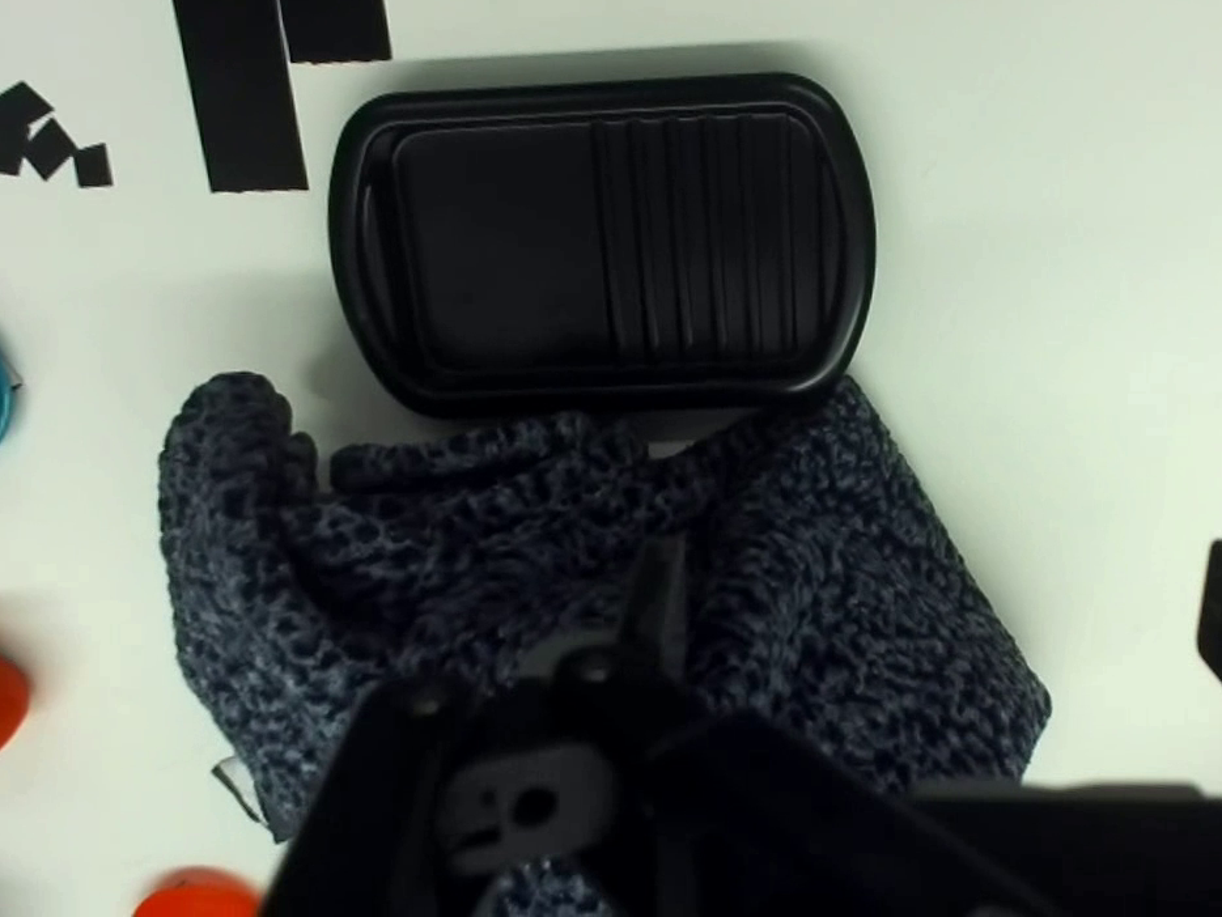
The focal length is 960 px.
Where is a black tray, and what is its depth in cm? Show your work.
Pixel: (606, 238)
Edges: (332, 262), (873, 234)
Span in pixels = √((873 − 332)² + (262 − 234)²) = 542 px
True span ≈ 25.8 cm
Depth = focal length × true span / span in pixels = 960 × 25.8 / 542 = 45.7 cm
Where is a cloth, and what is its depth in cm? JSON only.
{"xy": [402, 574], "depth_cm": 38.6}
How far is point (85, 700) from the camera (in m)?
0.58
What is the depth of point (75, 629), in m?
0.56
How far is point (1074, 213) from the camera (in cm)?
46.8
